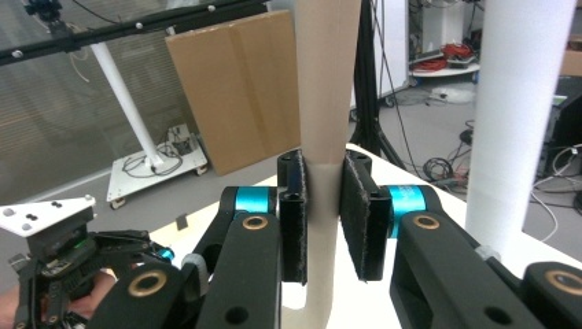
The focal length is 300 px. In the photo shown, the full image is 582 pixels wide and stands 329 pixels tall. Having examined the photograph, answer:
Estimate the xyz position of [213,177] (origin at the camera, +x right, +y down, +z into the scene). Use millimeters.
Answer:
(-542, 95, 2099)

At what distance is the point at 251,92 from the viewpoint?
1.932 meters

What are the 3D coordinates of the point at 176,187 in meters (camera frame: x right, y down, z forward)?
(-0.799, 0.162, 2.086)

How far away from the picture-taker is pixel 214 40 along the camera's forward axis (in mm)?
1725

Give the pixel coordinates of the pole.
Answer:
[511, 124]

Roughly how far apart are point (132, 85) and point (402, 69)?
2229 mm

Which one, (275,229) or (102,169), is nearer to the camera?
(275,229)

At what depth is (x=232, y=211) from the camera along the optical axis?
0.083 meters

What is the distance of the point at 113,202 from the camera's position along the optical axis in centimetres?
200.8

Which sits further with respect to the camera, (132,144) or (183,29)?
(132,144)

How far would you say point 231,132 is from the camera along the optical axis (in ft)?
6.510

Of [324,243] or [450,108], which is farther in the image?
[450,108]

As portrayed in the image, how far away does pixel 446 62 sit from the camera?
2571 mm

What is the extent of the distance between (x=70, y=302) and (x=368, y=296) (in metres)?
0.332

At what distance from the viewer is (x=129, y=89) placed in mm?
2292

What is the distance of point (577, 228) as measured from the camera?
4.050 feet

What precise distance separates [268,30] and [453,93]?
1.578 m

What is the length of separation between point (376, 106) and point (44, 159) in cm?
250.3
